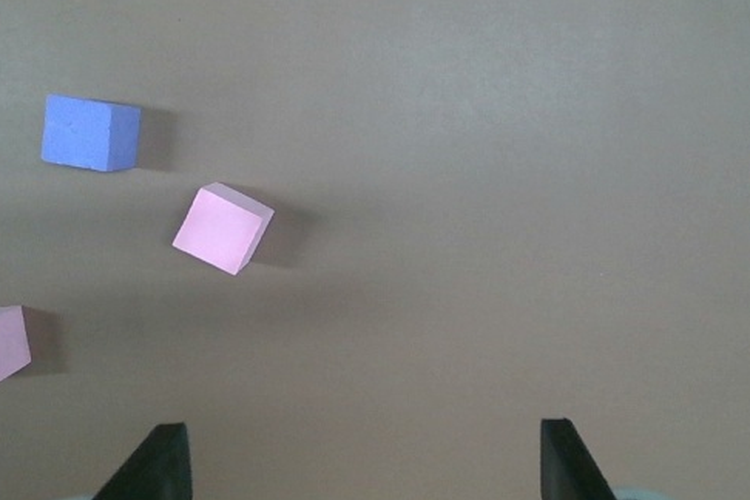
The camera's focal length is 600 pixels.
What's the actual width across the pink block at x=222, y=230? 6.5 cm wide.
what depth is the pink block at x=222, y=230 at I'd say 52.7 cm.
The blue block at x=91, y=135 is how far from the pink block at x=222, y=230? Looks like 13.9 cm.
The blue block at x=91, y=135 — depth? Around 51.3 cm.
